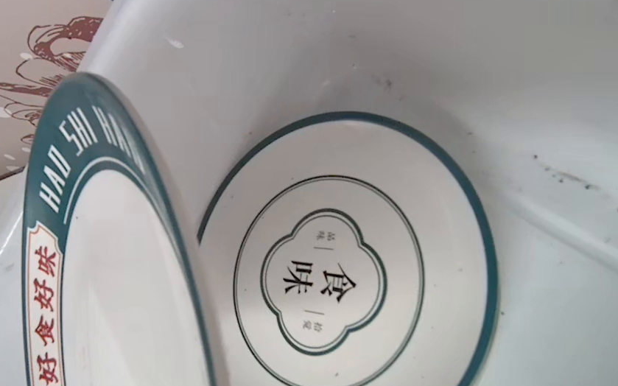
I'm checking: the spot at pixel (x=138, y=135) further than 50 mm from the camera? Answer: yep
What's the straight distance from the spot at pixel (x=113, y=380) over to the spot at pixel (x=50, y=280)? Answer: about 41 mm
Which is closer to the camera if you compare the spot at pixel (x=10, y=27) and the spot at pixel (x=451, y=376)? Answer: the spot at pixel (x=451, y=376)
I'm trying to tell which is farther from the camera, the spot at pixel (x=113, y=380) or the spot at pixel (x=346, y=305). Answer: the spot at pixel (x=346, y=305)
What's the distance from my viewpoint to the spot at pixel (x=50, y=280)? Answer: about 166 mm
